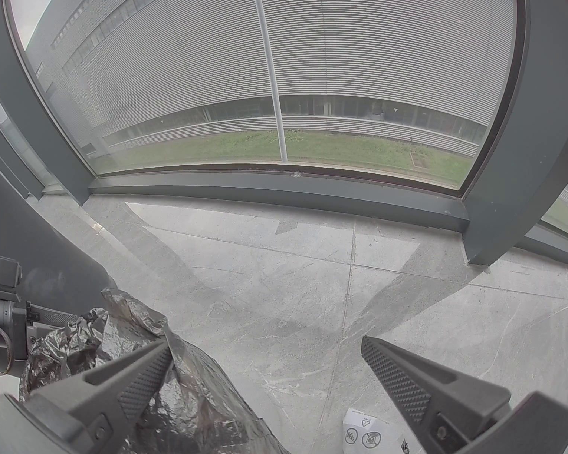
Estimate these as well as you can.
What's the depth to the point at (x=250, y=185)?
The scene depth at the point at (x=250, y=185) is 44.5 cm.

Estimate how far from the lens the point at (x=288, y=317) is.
In this image, the depth of the point at (x=288, y=317) is roughly 29.6 cm.

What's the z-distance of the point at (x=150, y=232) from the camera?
Judging by eye, the point at (x=150, y=232) is 45.4 cm from the camera.

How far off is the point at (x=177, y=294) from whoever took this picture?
The point at (x=177, y=294) lies at roughly 33.5 cm from the camera.

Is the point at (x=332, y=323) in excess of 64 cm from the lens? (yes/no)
No.

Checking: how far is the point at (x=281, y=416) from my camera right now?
In camera coordinates, the point at (x=281, y=416) has a depth of 19.9 cm.

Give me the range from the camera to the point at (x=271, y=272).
The distance from the camera to the point at (x=271, y=272) comes out to 35.0 cm.

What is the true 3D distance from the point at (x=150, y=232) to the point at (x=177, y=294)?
A straight line from the point at (x=150, y=232) to the point at (x=177, y=294) would be 22.9 cm long.

